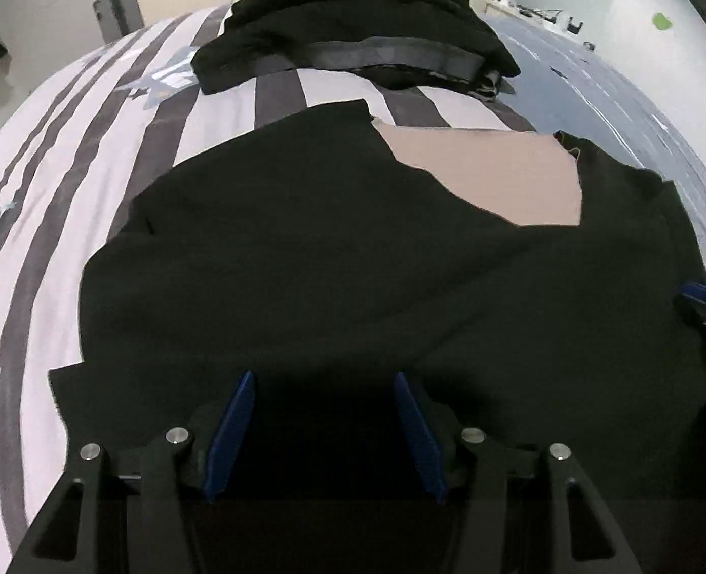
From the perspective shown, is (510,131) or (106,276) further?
(510,131)

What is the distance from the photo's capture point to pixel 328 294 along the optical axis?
5.22 inches

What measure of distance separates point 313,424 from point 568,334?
5.16 inches

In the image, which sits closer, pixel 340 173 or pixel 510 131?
pixel 340 173

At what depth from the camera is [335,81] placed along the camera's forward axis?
23.2 cm

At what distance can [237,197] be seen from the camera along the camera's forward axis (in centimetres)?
15.1

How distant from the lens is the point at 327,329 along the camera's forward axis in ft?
0.411

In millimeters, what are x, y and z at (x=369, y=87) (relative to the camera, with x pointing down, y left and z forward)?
(-172, -18, 228)

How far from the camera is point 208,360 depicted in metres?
0.114

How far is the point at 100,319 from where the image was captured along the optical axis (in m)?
0.112

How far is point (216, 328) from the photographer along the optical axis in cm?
12.1

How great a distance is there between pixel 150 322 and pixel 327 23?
290 millimetres

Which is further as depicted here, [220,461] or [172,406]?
[172,406]

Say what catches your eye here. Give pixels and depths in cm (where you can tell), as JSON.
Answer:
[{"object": "black garment", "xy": [334, 265], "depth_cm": 13.9}, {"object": "tan board", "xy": [501, 179], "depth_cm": 18.0}, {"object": "striped bedsheet", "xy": [55, 214]}]

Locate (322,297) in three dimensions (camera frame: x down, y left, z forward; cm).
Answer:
(0.4, 1.3, 13.2)

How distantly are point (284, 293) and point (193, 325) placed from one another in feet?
0.140

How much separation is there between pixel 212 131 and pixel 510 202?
21.5 centimetres

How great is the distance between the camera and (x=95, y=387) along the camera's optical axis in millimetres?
100
